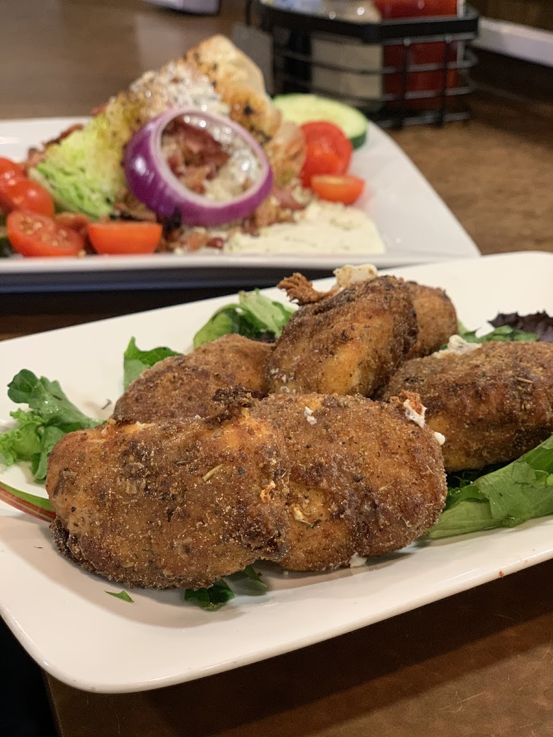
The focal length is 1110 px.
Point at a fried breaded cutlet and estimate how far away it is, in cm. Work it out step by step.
Position in the image: (170, 498)
Edge pixels: (53, 505), (285, 494)
Size in the image = √((285 − 53)² + (505 − 494)²) = 232 px
Real size ≈ 6.2 cm
Depth = focal length × real size / size in the image = 1110 × 6.2 / 232 = 29.7 cm
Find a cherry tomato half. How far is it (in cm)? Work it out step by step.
Position in the image: (40, 235)
Edge pixels: (6, 225), (83, 247)
Size in the image = √((83 − 6)² + (247 − 225)²) = 80 px
Real size ≈ 3.4 cm
Depth = focal length × real size / size in the image = 1110 × 3.4 / 80 = 47.2 cm
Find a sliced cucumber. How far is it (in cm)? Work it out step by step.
Position in the image: (324, 112)
Edge pixels: (274, 98), (366, 128)
Size in the image = √((366 − 274)² + (128 − 98)²) = 97 px
Real size ≈ 5.3 cm
Depth = focal length × real size / size in the image = 1110 × 5.3 / 97 = 60.6 cm
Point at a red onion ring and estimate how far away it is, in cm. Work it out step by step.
Position in the image: (172, 190)
Edge pixels: (125, 156), (265, 198)
Size in the image = √((265 − 125)² + (198 − 156)²) = 146 px
Real size ≈ 6.4 cm
Depth = focal length × real size / size in the image = 1110 × 6.4 / 146 = 48.7 cm
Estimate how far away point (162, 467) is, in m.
0.30
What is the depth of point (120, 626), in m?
0.29
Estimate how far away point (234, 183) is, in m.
0.50
